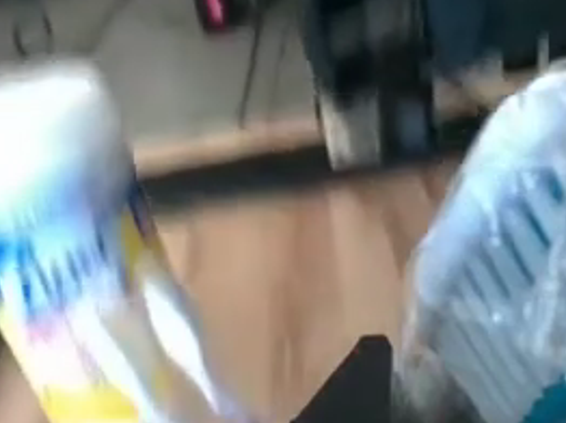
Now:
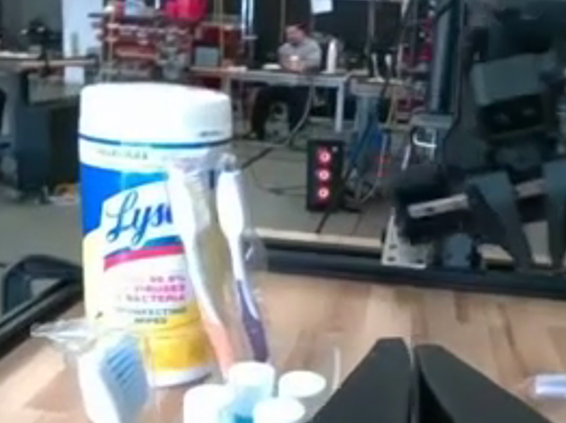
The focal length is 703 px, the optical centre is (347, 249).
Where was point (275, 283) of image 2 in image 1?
[222, 222]
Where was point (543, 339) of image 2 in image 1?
hidden
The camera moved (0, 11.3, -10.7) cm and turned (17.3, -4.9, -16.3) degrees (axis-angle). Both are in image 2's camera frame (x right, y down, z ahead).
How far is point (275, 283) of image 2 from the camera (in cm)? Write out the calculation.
Same point in image 1: (222, 222)
Lens distortion: small
Corrected for the turn = (222, 222) rotated by (-17.3, 4.9, 16.3) degrees = (263, 408)
Shift in y = 408 - 283 = 125 px
Pixels from centre = 408 - 249 = 159 px
Depth = (focal length × move down - pixels from centre × move ahead) / shift = (703 × 11.3 - 159 × (-10.7)) / 125 = (7943.9 - (-1701.3)) / 125 = 9645.2 / 125 = 77.2 cm
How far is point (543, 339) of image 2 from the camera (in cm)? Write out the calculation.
Same point in image 1: hidden, so can't triangulate
Depth ≈ 66.3 cm
